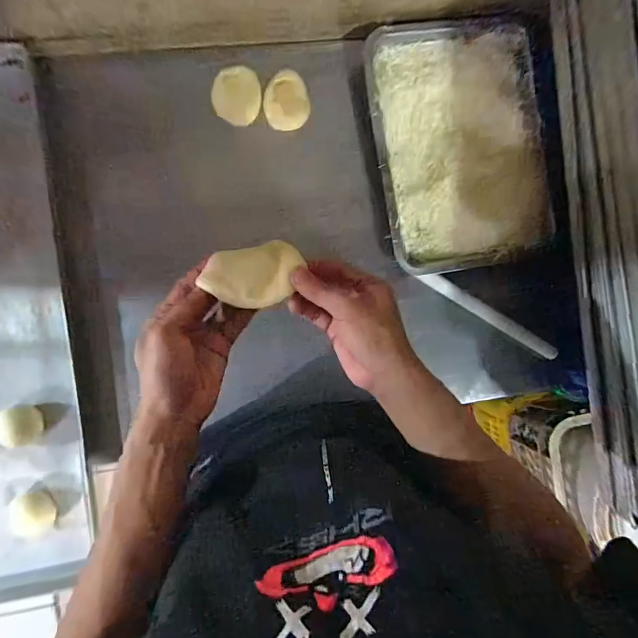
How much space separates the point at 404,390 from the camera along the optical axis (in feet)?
1.161

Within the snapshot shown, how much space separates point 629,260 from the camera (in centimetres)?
46.0

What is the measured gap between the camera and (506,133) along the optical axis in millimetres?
586

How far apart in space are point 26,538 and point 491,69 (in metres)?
0.928

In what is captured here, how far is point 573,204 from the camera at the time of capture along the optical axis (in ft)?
1.761

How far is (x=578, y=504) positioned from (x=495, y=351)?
29.9cm

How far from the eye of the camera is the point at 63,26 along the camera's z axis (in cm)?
52.6

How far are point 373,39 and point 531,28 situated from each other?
25.0cm

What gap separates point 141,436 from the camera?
328 millimetres

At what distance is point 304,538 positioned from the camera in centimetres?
27.3

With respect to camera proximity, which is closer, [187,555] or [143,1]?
[187,555]

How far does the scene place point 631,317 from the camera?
0.467 meters

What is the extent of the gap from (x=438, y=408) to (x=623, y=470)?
330 mm

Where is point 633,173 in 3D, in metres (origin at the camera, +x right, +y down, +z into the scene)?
(0.336, -0.155, 0.444)

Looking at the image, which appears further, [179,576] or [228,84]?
[228,84]

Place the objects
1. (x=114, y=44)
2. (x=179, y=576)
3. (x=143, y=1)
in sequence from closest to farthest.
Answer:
(x=179, y=576) → (x=143, y=1) → (x=114, y=44)

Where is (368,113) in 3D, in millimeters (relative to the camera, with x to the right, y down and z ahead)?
(69, -287, 582)

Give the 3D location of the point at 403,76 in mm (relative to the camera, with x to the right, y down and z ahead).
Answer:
(120, -347, 596)

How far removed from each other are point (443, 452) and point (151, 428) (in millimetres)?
242

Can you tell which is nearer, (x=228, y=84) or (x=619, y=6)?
(x=619, y=6)

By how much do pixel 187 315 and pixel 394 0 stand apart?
51.2 centimetres

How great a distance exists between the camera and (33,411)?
54.4cm

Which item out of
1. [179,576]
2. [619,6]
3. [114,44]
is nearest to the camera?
[179,576]
